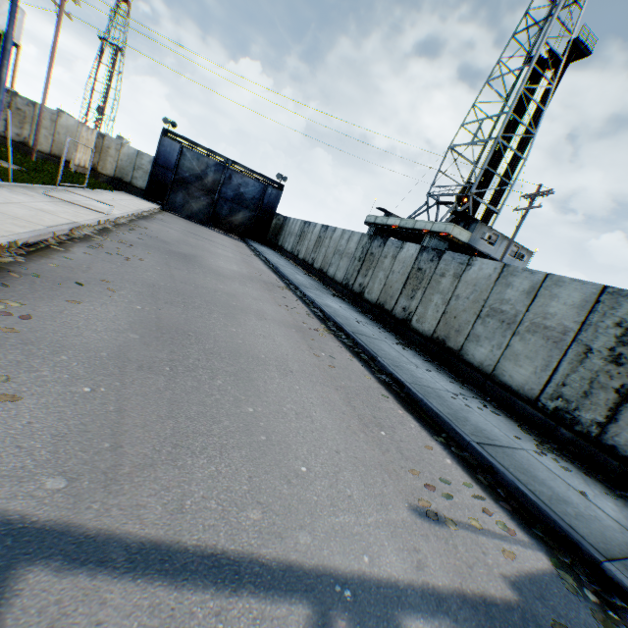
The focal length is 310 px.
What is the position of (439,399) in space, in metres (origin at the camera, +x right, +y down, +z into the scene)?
(2.58, 1.77, 6.48)

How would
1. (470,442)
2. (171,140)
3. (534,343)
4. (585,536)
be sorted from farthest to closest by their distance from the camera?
(171,140) > (534,343) > (470,442) > (585,536)

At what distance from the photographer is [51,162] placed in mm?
20109

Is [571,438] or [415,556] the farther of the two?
[571,438]

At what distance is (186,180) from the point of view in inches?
1097

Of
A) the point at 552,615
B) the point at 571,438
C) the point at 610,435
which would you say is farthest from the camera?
the point at 571,438

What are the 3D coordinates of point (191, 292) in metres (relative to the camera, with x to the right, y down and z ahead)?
(-2.92, -0.50, 7.51)

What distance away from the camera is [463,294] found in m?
9.63

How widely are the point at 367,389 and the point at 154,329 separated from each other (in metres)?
3.90

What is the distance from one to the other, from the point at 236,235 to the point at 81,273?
2596 cm

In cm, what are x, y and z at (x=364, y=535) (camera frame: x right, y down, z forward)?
(44, 194, 275)

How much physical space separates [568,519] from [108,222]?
47.3 feet

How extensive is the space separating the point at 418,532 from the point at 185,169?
1227 inches

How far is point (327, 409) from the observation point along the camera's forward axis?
464 cm

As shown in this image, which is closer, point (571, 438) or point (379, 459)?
point (379, 459)

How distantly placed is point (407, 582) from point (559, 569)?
211 centimetres

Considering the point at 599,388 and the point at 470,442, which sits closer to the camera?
the point at 470,442

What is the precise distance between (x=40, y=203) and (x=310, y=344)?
30.3 ft

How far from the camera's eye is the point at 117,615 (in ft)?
5.38

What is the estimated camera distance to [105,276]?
20.7 ft

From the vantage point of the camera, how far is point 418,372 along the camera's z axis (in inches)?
312

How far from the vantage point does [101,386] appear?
3.24 metres

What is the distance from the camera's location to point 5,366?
2977 millimetres
